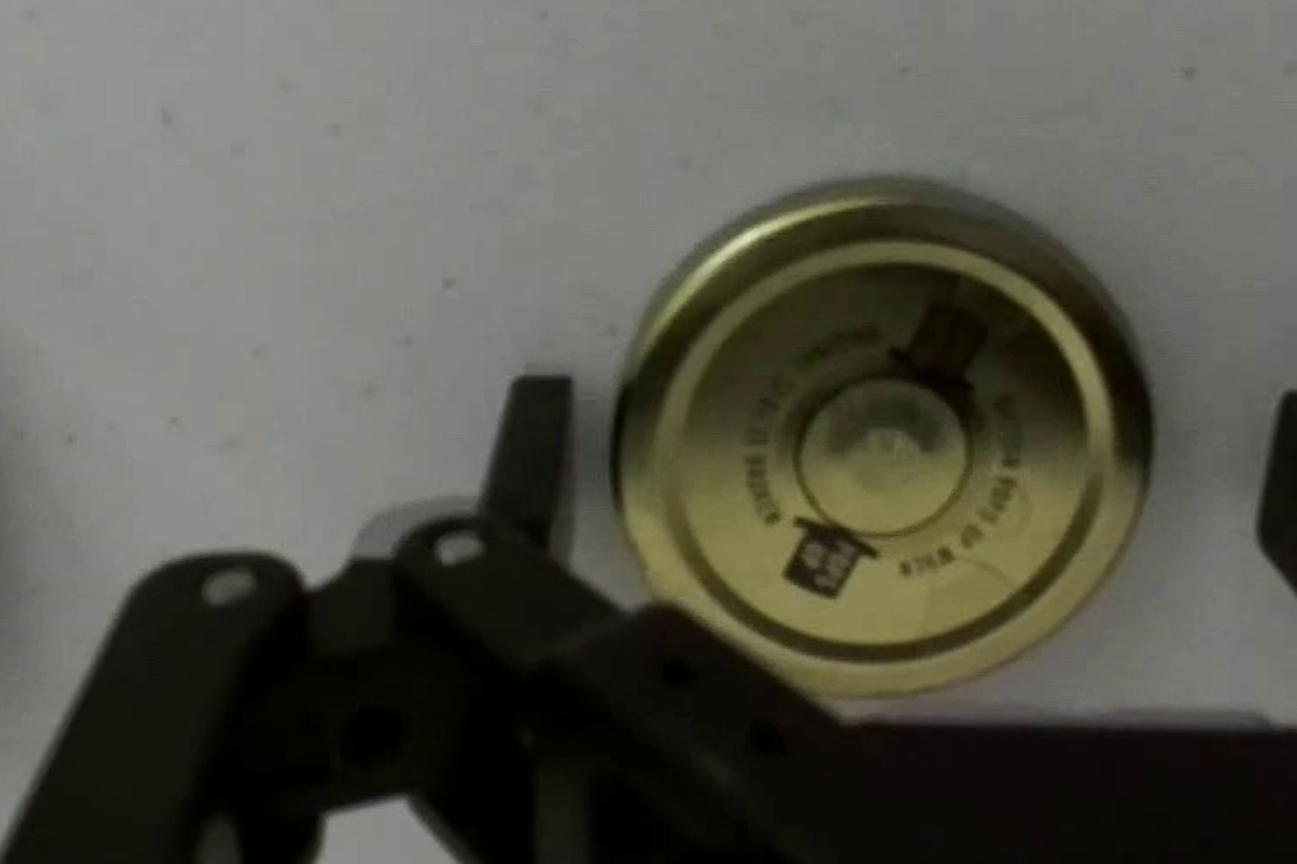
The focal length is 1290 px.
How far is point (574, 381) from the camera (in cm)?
15.5
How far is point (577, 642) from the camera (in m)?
0.09
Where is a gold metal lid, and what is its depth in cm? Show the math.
Position in the image: (884, 414)
Opposite edges: (663, 292), (1102, 578)
Size in the image = √((1102 - 663)² + (578 - 292)²) = 524 px
Actual size ≈ 6.5 cm
Distance = focal length · actual size / size in the image = 1290 · 6.5 / 524 = 16.0 cm
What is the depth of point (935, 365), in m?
0.15
